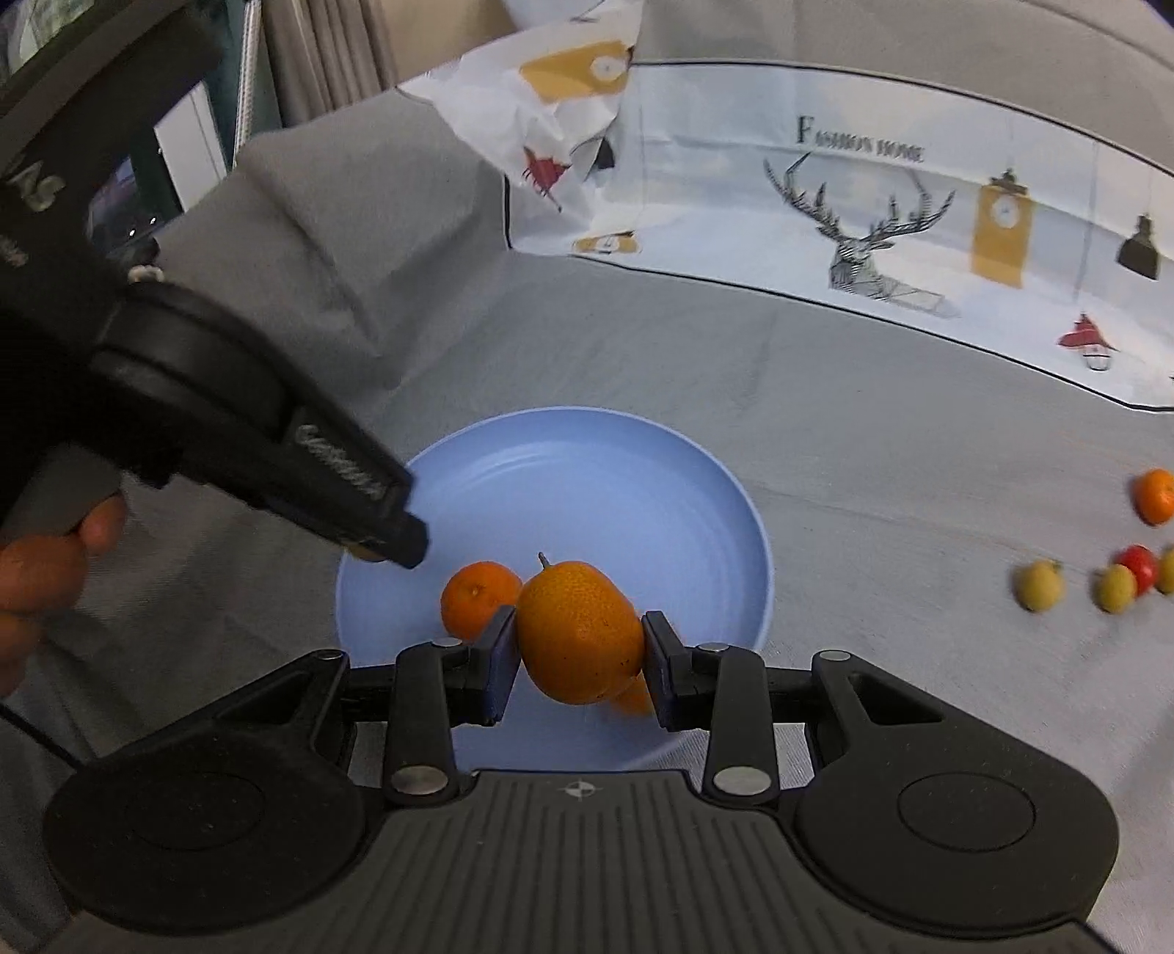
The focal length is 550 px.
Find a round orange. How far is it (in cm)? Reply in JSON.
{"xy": [478, 588], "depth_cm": 22.4}
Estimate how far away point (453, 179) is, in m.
0.366
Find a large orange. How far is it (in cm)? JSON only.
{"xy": [580, 637], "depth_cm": 12.0}
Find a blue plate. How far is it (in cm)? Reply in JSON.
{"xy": [613, 492], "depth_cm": 27.9}
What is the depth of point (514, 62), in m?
0.406
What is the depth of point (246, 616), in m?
0.255
